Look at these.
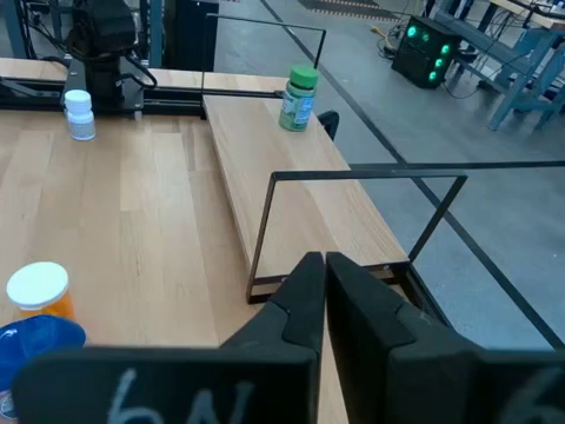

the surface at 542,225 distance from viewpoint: 2.36 metres
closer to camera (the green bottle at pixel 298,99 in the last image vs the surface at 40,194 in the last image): The surface at 40,194 in the last image
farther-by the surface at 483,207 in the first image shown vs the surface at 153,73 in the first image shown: 1.57 metres
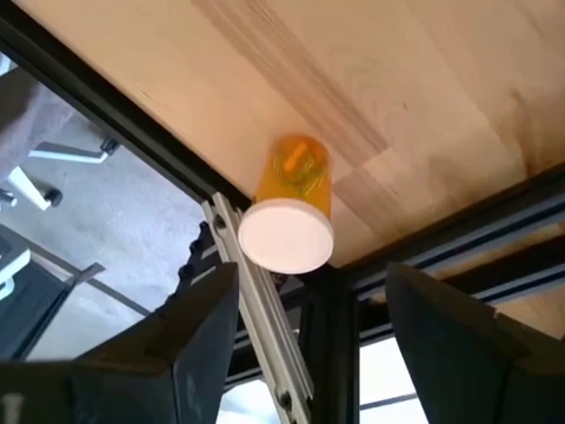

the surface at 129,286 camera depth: 1.66 metres
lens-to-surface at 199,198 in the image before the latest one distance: 0.55 metres
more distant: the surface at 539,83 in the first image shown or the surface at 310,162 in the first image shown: The surface at 539,83 in the first image shown
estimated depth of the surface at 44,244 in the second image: 1.52 metres
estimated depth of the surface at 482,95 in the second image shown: 0.18 metres
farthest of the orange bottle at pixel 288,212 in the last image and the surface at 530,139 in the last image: The surface at 530,139 in the last image
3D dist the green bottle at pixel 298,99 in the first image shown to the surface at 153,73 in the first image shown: 0.36 metres
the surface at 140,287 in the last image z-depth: 1.65 metres
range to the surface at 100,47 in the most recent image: 0.20 metres
